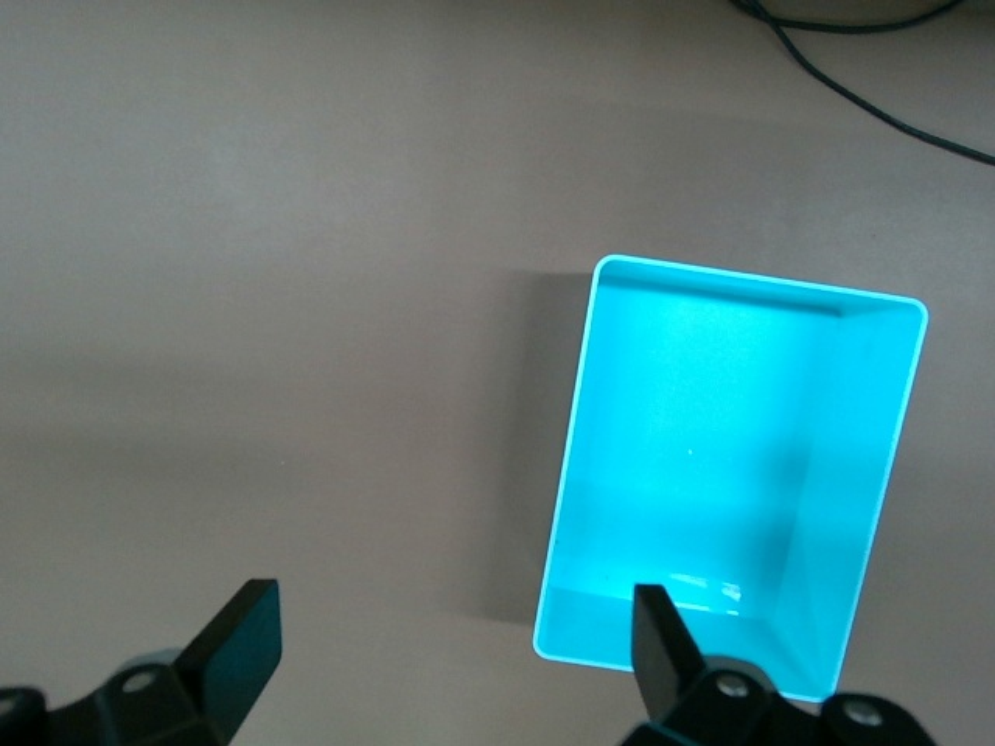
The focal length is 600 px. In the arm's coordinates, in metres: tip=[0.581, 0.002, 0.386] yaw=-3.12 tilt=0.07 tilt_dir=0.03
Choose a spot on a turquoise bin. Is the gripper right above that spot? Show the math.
Turquoise bin: pixel (740, 400)
Spot straight below the gripper: (513, 393)
Offset right in the image ≈ 0.200 m
Offset up in the image ≈ -0.007 m
Image right, in the arm's axes = (cos(yaw), sin(yaw)) = (cos(-3.12), sin(-3.12)) = (-1.000, -0.022)
Image up, in the arm's axes = (-sin(yaw), cos(yaw)) = (0.022, -1.000)
Move = offset right × image right + offset up × image up = 0.200 × (-1.000, -0.022) + (-0.007) × (0.022, -1.000) = (-0.200, 0.003) m
New position = tip + move = (0.581, 0.002) + (-0.200, 0.003) = (0.381, 0.005) m
Distance to move = √((-0.200)² + 0.003²) = 0.200 m
Lined up (within 0.02 m)? 0.200 ≥ 0.02, so no
